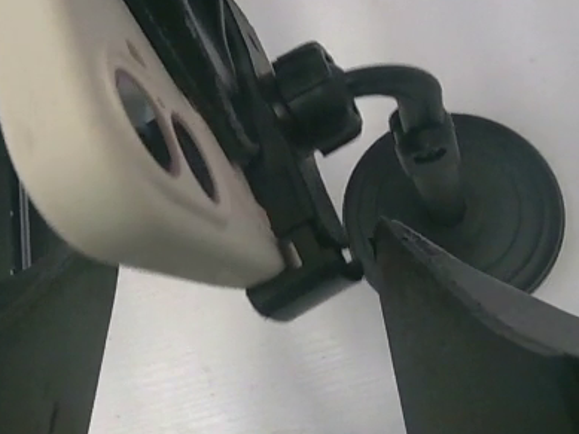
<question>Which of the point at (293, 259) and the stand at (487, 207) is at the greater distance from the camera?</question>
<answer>the stand</answer>
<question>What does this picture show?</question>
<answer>A pale phone-like object with round lens openings is held in a black stand with a round base on a white surface, with dark gripper fingers at the edges.</answer>
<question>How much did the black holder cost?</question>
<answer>The photo can't show what the holder cost.</answer>
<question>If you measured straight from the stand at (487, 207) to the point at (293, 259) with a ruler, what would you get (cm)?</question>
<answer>approximately 21.2 centimeters</answer>
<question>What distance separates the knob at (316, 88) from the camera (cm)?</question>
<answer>approximately 13.2 centimeters</answer>
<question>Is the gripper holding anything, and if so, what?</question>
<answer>Nothing that can be clearly seen.</answer>
